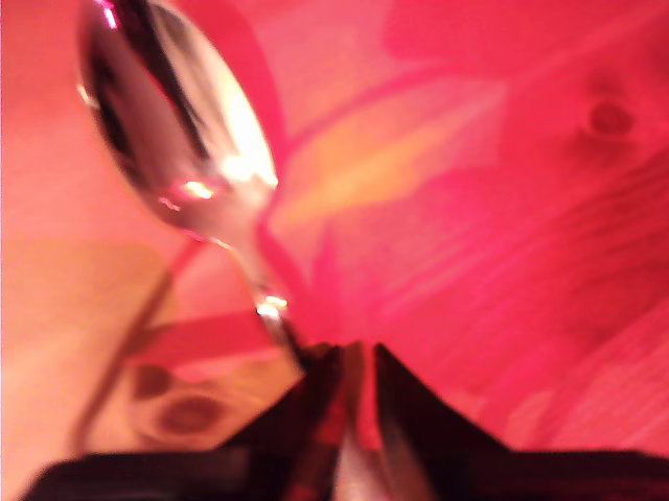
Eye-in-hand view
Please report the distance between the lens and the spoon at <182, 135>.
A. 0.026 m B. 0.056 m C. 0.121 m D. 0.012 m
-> C.
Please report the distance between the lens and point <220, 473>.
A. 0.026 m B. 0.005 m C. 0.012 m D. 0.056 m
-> D.
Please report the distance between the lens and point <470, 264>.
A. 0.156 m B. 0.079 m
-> A.
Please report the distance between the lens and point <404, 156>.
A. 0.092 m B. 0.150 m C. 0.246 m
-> B.
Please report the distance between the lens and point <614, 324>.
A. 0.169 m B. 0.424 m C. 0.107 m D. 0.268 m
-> A.
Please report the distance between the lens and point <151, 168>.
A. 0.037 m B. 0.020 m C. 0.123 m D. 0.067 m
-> C.
